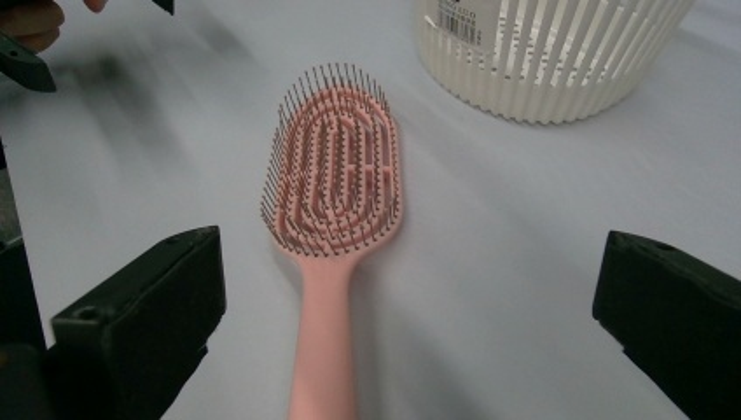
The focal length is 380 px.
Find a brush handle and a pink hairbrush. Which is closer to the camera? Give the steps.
Brush handle: at (322, 389), depth ~ 14.0 cm
Pink hairbrush: at (332, 207), depth ~ 19.5 cm
Comparison: 14.0 < 19.5
Answer: brush handle
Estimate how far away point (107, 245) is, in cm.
22.0
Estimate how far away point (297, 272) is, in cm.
19.5
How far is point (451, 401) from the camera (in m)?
0.155
